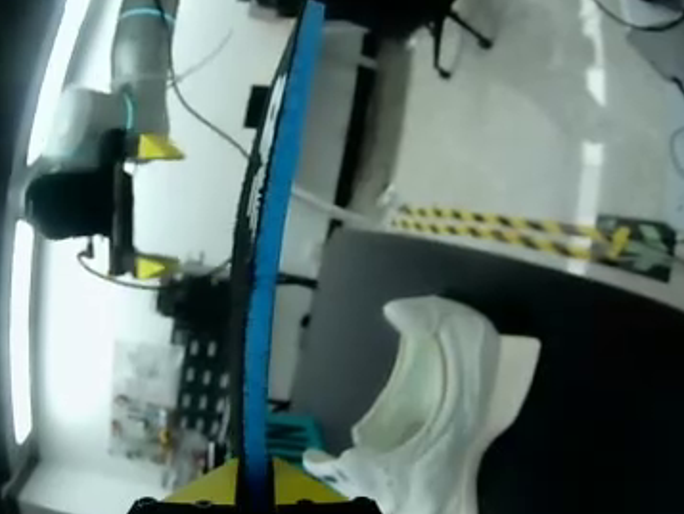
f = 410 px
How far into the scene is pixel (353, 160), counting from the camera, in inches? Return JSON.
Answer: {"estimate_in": 132.0}
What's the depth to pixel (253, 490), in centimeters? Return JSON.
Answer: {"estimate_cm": 9.1}
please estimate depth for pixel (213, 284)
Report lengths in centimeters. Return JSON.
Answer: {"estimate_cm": 263.3}
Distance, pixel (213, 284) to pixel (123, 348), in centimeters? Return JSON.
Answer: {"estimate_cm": 112.1}
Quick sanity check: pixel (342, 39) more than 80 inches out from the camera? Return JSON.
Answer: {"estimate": true}
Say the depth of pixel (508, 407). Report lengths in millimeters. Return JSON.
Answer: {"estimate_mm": 285}
